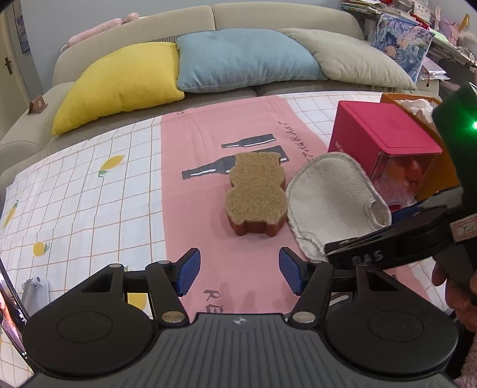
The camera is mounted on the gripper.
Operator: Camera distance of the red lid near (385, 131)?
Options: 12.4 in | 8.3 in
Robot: 8.3 in
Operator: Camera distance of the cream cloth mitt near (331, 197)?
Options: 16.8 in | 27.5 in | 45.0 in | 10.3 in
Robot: 10.3 in
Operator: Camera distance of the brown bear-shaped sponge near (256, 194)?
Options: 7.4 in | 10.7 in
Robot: 10.7 in
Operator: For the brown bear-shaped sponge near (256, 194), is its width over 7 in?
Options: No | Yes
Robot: No
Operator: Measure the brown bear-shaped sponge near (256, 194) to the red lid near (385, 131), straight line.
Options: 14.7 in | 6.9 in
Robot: 6.9 in
